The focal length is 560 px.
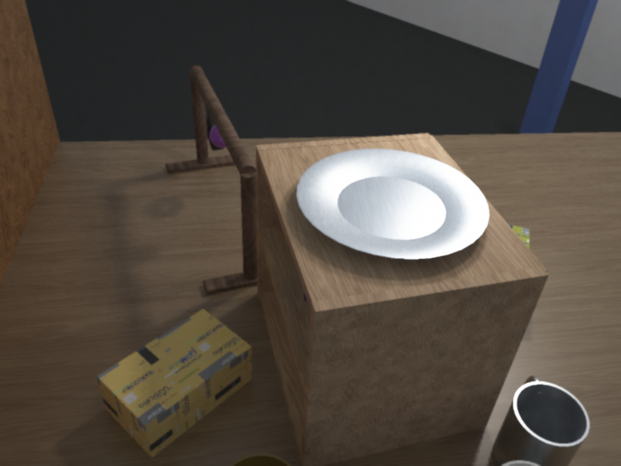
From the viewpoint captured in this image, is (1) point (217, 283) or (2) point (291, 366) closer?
(2) point (291, 366)

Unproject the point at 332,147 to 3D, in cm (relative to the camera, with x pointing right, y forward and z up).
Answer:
(3.1, 80.0, 12.2)

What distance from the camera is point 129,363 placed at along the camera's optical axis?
0.752m

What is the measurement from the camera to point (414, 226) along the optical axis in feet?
2.140

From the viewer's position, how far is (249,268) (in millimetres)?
958

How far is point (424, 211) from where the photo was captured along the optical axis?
67.9cm

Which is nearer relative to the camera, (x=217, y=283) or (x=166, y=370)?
(x=166, y=370)

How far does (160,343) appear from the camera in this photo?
0.781 meters

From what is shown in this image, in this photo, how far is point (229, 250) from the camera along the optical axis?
1056 mm

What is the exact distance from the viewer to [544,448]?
2.114ft

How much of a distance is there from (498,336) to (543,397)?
0.145m

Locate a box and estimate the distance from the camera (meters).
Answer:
(176, 380), 0.734 meters

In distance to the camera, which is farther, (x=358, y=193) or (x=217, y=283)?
(x=217, y=283)

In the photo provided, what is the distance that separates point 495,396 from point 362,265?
0.294 meters

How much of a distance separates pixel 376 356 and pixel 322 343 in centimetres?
7.4

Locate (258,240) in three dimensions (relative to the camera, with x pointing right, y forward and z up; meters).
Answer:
(-0.081, 0.882, -0.012)

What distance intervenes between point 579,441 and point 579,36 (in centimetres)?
201.9

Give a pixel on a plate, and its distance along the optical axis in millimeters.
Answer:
(392, 203), 688 millimeters

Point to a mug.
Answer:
(544, 420)

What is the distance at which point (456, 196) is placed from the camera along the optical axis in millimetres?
697
